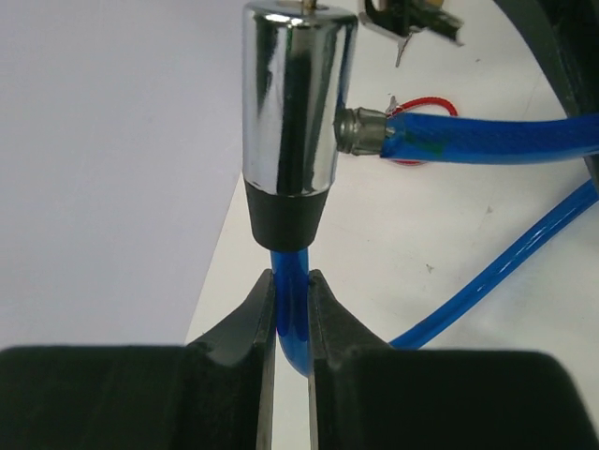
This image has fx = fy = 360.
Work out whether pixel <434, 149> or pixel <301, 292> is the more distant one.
Pixel <301, 292>
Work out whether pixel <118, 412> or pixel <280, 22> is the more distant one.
Pixel <280, 22>
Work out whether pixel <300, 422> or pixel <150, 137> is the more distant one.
Pixel <150, 137>
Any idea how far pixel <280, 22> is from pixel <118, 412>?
Approximately 7.0 cm
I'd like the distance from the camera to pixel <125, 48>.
Approximately 50.0 cm
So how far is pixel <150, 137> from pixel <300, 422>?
Approximately 44.3 cm
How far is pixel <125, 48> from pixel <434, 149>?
Approximately 54.6 cm
